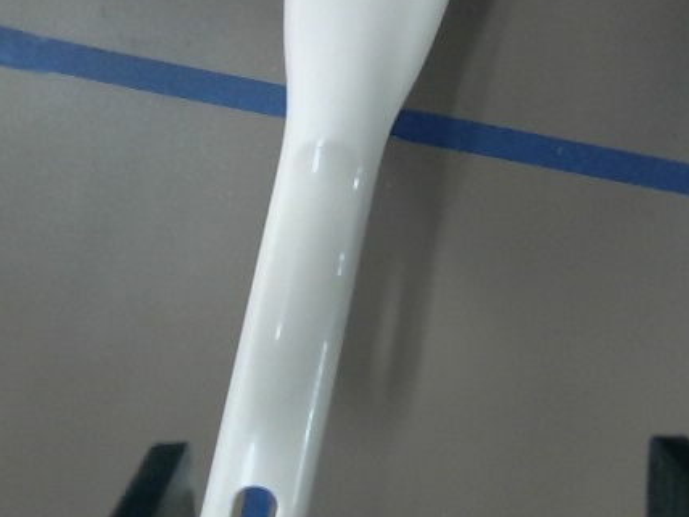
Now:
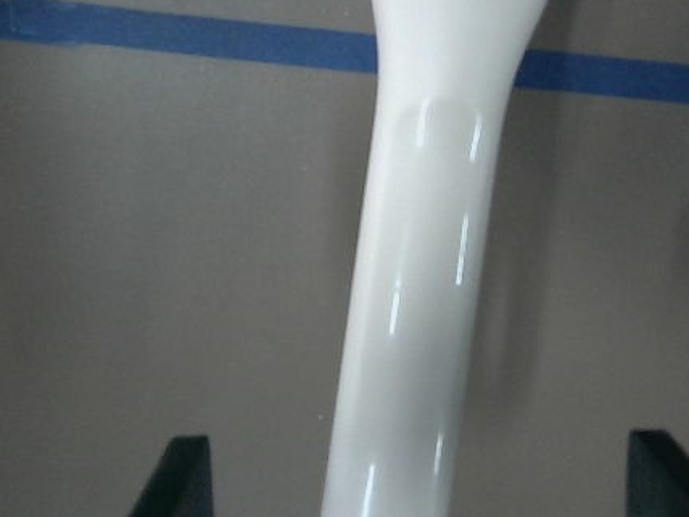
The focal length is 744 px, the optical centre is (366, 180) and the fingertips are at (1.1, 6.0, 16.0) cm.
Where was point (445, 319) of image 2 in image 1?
[323, 314]
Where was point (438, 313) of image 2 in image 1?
[321, 311]
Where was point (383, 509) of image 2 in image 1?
[261, 466]
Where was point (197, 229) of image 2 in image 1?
[131, 239]
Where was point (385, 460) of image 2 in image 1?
[265, 425]
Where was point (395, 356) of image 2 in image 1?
[279, 342]
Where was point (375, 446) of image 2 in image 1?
[258, 414]
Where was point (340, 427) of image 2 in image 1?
[231, 401]
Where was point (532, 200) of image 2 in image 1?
[418, 236]
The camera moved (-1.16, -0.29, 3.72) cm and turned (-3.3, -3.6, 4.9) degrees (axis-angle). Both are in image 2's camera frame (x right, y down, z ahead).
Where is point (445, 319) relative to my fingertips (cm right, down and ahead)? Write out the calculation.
Same point in image 1: (323, 314)
Lens distortion: small
Corrected for the turn = (323, 314) rotated by (3.3, 3.6, -4.9) degrees = (380, 271)
Parallax in x = 380 − 445 = -65 px
Pixels from centre = 380 − 366 = 14 px
Depth = (focal length × move right − pixels from centre × move ahead) / parallax = (744 × (-1.16) − 14 × 3.72) / (-65) = (-863.04 − 52.08) / (-65) = -915.12 / (-65) = 14.1 cm
Right of the camera = (x − centre x) × depth / focal length = (445 − 366) × 14.1 / 744 = 1.5 cm
Down from the camera = (y − centre y) × depth / focal length = (319 − 180) × 14.1 / 744 = 2.6 cm
From the fingertips = (right, down, depth) − fingertips = (1.5, 2.6, 14.1) − (1.1, 6.0, 16.0) = (0.4, -3.4, -1.9) cm
Between the fingers? no
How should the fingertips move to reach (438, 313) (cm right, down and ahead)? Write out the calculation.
Same point in image 1: (321, 311)
Lens distortion: small
Corrected for the turn = (321, 311) rotated by (3.3, 3.6, -4.9) degrees = (377, 268)
Parallax in x = 377 − 438 = -61 px
Pixels from centre = 377 − 366 = 11 px
Depth = (focal length × move right − pixels from centre × move ahead) / parallax = (744 × (-1.16) − 11 × 3.72) / (-61) = (-863.04 − 40.92) / (-61) = -903.96 / (-61) = 14.8 cm
Right of the camera = (x − centre x) × depth / focal length = (438 − 366) × 14.8 / 744 = 1.4 cm
Down from the camera = (y − centre y) × depth / focal length = (313 − 180) × 14.8 / 744 = 2.6 cm
From the fingertips = (right, down, depth) − fingertips = (1.4, 2.6, 14.8) − (1.1, 6.0, 16.0) = (0.3, -3.4, -1.2) cm
Between the fingers? no
